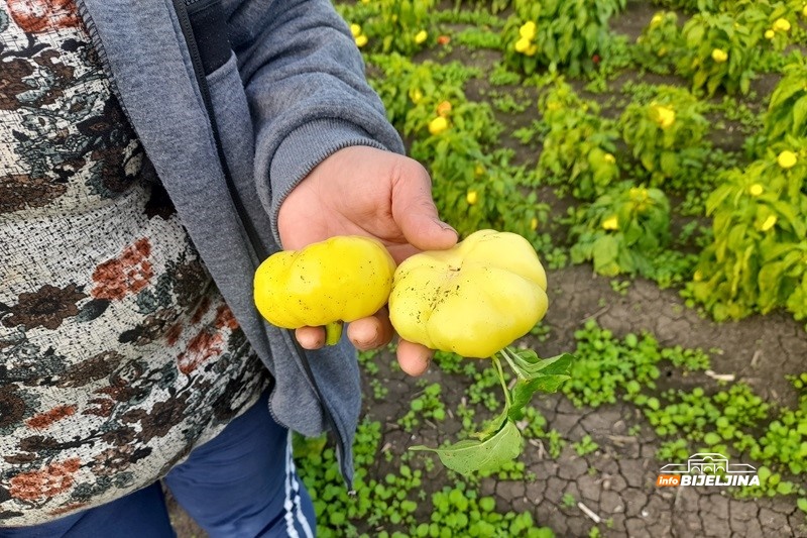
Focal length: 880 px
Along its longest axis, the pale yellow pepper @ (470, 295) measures 10.4 cm.
